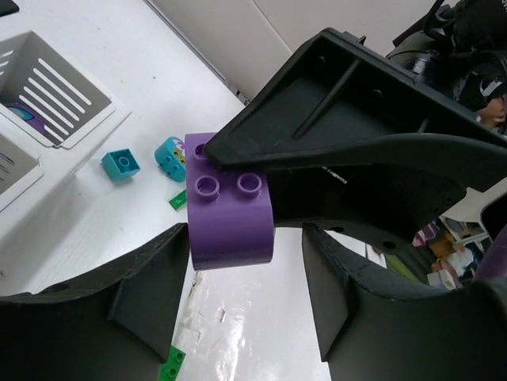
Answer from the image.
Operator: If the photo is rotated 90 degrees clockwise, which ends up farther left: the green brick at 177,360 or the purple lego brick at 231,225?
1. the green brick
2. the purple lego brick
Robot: 1.
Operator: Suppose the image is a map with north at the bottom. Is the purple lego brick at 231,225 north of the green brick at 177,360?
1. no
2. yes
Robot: 1.
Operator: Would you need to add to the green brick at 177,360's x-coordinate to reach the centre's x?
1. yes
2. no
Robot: 1.
